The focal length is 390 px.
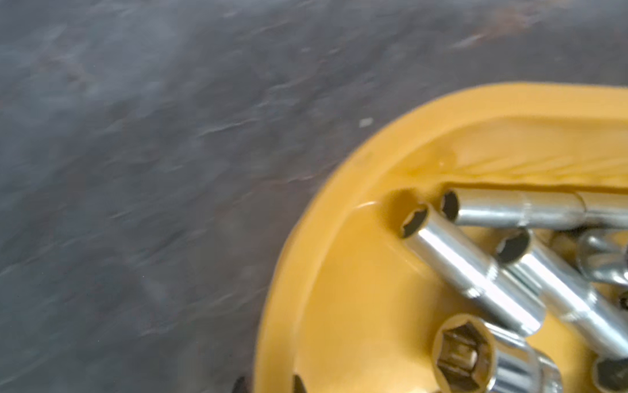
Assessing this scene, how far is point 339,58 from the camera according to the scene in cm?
13.5

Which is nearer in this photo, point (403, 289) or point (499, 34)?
point (403, 289)

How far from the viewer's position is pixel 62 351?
108 mm

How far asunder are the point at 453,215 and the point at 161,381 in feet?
0.332

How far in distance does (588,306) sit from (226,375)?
4.43 inches

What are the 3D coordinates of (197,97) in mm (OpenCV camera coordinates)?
(-38, -30, 121)

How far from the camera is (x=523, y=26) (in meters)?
0.155

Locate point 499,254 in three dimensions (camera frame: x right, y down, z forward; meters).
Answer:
(0.057, 0.017, 0.131)

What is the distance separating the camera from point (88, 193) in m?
0.111

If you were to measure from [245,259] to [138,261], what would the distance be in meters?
0.033

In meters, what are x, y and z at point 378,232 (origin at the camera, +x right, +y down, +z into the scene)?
(0.019, 0.010, 0.125)

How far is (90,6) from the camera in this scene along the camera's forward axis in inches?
4.44

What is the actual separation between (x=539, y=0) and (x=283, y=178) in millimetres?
120

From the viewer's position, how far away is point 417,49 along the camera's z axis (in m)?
0.143

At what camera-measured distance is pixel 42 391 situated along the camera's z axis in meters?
0.107

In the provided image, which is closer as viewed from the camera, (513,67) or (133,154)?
(133,154)

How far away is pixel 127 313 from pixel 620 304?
0.156 meters

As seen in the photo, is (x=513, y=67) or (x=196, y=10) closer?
(x=196, y=10)

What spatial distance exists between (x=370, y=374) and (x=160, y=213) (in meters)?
0.079

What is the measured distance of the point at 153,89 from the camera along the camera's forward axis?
0.117m

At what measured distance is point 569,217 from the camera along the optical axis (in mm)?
135
